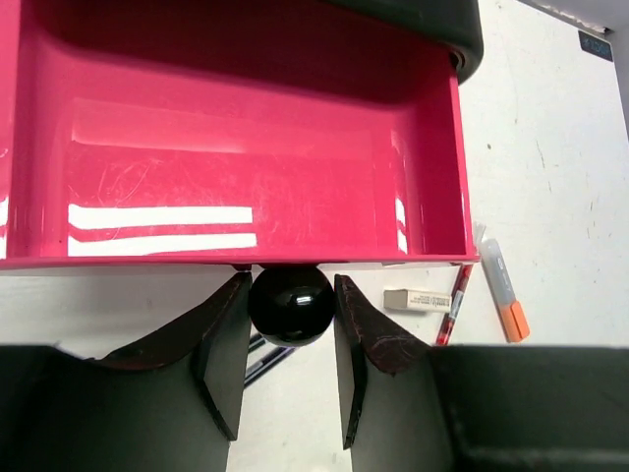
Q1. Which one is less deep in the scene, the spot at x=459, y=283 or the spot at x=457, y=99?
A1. spot at x=457, y=99

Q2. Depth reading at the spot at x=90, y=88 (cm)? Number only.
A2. 13.7

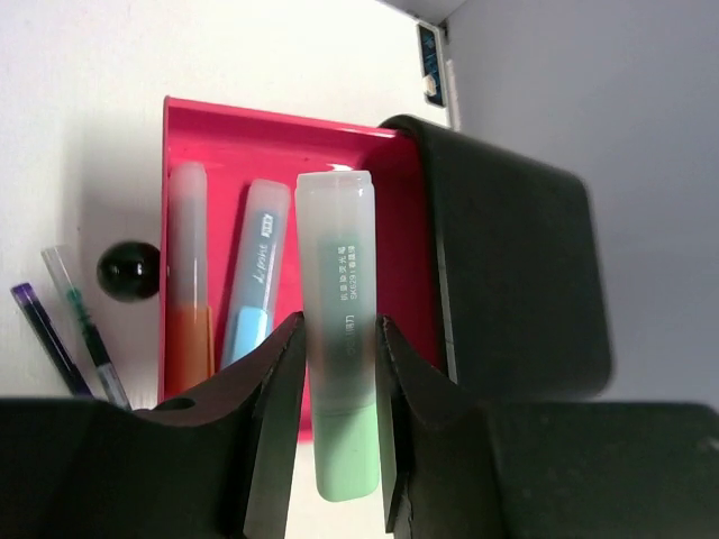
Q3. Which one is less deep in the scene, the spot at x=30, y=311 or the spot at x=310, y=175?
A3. spot at x=310, y=175

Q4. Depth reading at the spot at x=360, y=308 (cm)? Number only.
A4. 13.2

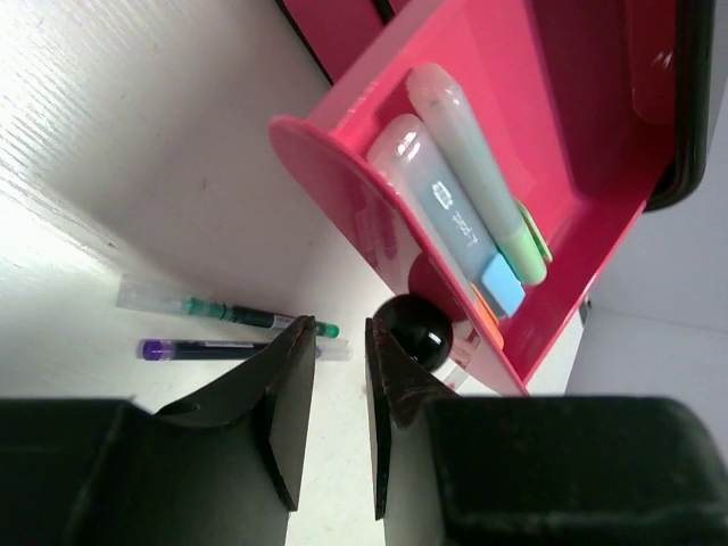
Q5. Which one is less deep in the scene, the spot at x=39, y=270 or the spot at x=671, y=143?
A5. spot at x=39, y=270

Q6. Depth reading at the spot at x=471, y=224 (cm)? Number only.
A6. 16.9

